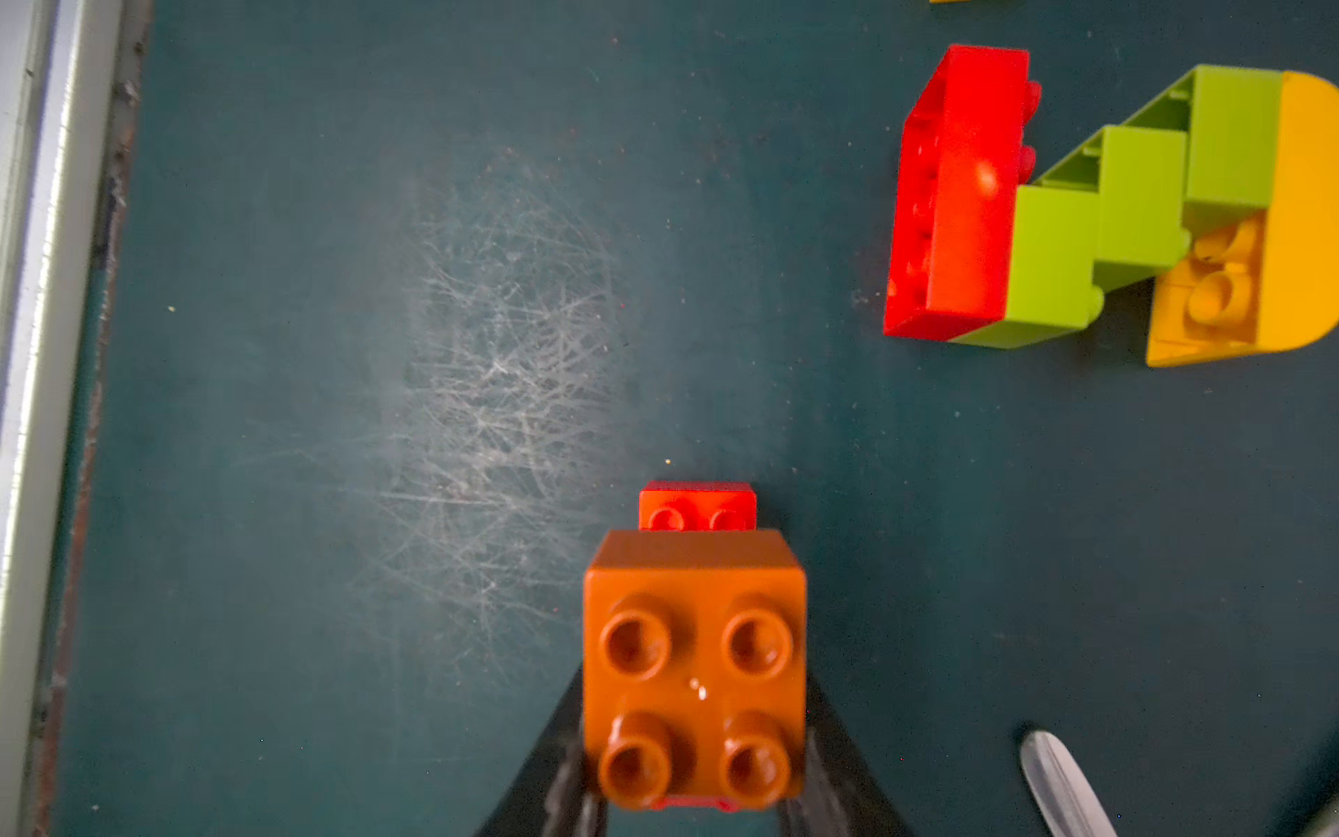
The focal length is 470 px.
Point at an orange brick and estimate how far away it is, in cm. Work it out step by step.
Position in the image: (694, 600)
Edge pixels: (584, 669), (805, 669)
Span in pixels = 805 - 584 = 221 px
Physical span ≈ 3.1 cm
Distance from the camera = focal length × physical span / span in pixels = 470 × 3.1 / 221 = 6.6 cm
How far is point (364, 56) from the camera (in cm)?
16.2
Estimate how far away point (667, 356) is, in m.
0.151
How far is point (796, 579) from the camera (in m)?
0.068
